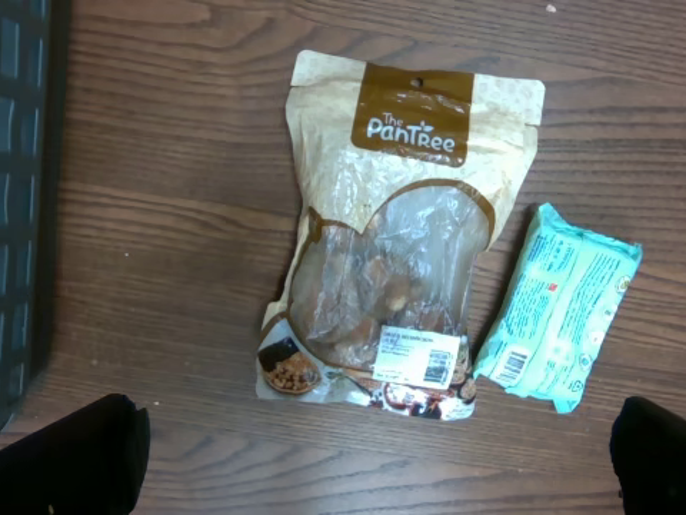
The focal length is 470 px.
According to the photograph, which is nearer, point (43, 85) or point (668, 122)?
point (43, 85)

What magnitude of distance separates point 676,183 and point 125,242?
379 mm

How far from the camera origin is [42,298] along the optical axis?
298 millimetres

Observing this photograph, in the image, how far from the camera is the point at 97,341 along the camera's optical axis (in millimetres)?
327

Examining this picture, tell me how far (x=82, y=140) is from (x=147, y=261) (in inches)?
3.48

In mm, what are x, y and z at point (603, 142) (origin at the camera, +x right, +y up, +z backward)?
(177, 78, -305)

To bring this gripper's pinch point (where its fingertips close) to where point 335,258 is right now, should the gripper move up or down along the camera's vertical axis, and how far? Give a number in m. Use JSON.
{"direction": "up", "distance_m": 0.034}

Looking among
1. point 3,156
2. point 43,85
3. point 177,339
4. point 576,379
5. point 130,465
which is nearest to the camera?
point 130,465

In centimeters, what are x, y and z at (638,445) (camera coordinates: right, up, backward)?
(5.4, -3.4, -8.1)

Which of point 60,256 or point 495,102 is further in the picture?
point 60,256

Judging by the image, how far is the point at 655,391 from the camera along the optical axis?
1.062ft

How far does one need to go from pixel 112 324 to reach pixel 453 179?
24.8 centimetres

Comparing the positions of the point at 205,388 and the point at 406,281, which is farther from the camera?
the point at 205,388

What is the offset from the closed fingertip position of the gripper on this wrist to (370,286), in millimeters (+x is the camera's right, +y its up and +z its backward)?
(14, 16, -194)

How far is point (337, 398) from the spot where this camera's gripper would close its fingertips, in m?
0.22

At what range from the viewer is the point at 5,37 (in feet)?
0.73

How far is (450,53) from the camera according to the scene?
0.985ft

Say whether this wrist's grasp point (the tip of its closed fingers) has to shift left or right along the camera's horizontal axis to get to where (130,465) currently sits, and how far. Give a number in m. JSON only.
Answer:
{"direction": "left", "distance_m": 0.046}

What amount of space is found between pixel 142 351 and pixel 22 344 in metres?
0.07

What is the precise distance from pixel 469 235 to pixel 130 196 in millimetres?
223

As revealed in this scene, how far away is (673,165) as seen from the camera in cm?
30.5

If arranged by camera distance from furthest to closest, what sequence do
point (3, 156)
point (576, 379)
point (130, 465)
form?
1. point (576, 379)
2. point (3, 156)
3. point (130, 465)

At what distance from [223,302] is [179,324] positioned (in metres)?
0.03

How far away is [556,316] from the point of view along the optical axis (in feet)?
0.96

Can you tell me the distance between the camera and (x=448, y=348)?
0.28 meters

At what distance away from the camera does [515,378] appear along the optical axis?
30.0 cm

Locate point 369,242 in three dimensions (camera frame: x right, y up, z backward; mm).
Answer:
(17, 9, -285)
